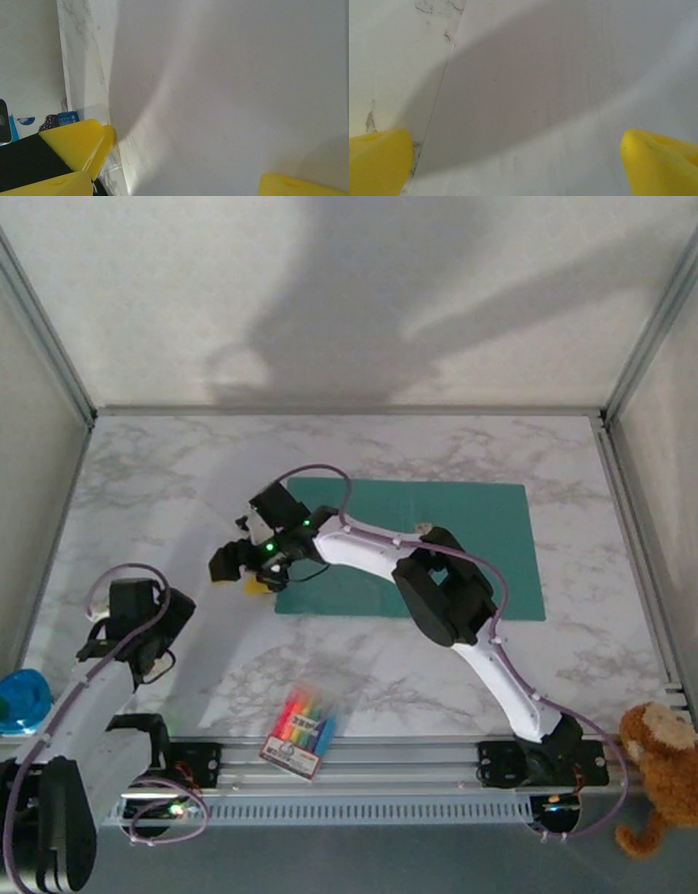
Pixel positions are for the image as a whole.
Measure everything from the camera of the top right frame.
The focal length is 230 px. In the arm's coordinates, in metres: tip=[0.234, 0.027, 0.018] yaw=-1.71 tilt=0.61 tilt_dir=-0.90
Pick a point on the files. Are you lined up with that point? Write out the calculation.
Files: pixel (560, 76)
Going straight down, the gripper lands at: (504, 129)
Error right in the picture ≈ 0.031 m
Error up in the picture ≈ 0.024 m
Picture right, in the arm's axes = (cos(yaw), sin(yaw)) = (cos(-1.71), sin(-1.71)) = (-0.139, -0.990)
Picture up, in the arm's axes = (-sin(yaw), cos(yaw)) = (0.990, -0.139)
Move = error right * picture right + error up * picture up = 0.031 * (-0.139, -0.990) + 0.024 * (0.990, -0.139) = (0.019, -0.034) m
Goal = tip + move = (0.234, 0.027) + (0.019, -0.034) = (0.253, -0.007) m
Distance to move = sqrt(0.019^2 + (-0.034)^2) = 0.039 m
Lined up (within 0.02 m)? 0.039 >= 0.02, so no
